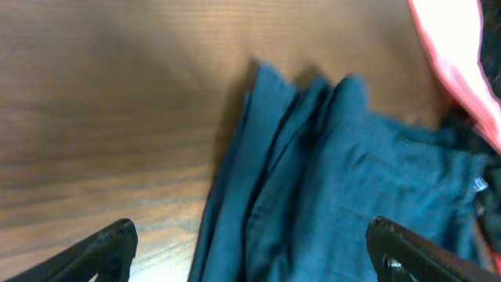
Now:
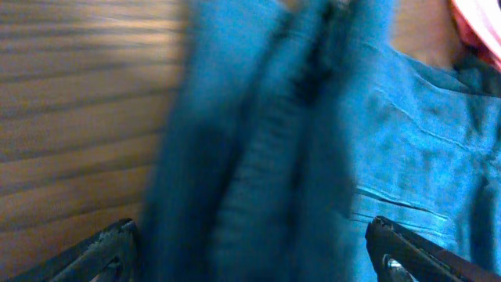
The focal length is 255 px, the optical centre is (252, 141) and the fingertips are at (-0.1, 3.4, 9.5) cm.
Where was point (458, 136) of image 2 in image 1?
[431, 179]
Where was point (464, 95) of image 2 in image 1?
[438, 148]
